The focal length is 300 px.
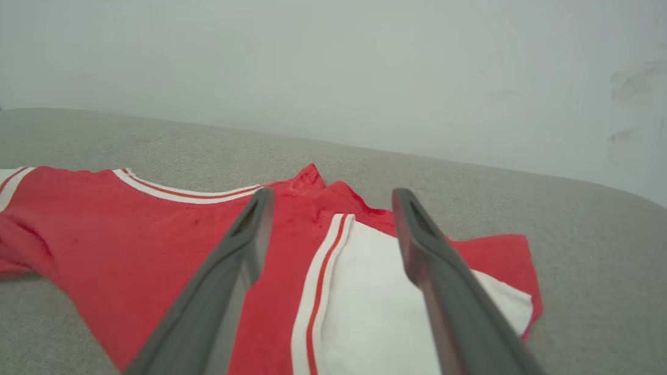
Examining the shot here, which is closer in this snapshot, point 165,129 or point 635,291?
point 635,291

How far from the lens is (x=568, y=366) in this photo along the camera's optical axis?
0.179 meters

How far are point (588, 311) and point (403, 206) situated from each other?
217mm

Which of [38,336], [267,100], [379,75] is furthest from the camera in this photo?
[267,100]

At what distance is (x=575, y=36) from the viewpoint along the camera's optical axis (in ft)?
1.411

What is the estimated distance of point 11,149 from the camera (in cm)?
34.8

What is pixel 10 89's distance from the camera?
2.384ft

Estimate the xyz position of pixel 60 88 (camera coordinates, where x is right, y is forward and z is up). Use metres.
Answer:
(-0.669, 0.687, 0.243)

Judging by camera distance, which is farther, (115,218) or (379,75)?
(379,75)

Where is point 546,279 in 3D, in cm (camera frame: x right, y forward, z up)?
(16.9, 23.4, -7.3)

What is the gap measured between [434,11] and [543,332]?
0.452 meters

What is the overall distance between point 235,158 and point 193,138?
0.098m

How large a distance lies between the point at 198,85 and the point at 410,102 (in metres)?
0.429

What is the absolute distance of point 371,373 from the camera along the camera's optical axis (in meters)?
0.171

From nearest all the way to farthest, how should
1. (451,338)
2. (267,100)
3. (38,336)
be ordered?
1. (451,338)
2. (38,336)
3. (267,100)

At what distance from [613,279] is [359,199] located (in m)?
0.221

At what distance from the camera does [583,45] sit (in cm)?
43.3

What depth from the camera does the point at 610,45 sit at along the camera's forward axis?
0.425m

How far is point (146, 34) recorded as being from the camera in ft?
1.868

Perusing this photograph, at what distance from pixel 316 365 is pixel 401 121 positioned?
467mm

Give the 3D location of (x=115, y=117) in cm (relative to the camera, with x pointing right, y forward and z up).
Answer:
(-35.9, 47.3, 11.5)

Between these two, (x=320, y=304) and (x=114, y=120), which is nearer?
(x=320, y=304)

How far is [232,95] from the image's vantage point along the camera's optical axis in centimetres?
60.0
